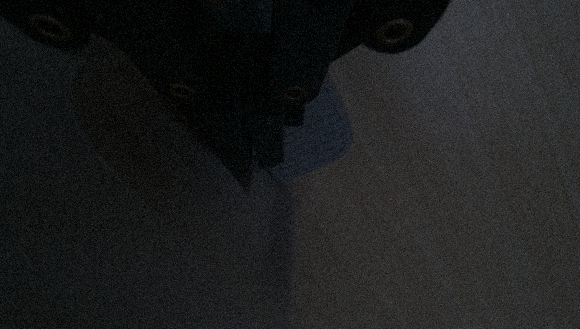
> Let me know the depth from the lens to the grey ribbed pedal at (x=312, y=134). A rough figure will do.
0.10 m
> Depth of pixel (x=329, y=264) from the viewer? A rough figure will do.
0.17 m
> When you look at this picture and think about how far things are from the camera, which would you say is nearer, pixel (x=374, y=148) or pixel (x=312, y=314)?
Pixel (x=374, y=148)
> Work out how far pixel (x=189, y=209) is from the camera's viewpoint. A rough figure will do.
0.08 m
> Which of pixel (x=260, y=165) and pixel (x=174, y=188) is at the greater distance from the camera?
Pixel (x=260, y=165)
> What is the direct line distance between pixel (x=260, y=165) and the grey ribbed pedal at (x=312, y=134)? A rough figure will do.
0.02 m
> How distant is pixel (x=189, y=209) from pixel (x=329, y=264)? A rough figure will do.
0.11 m
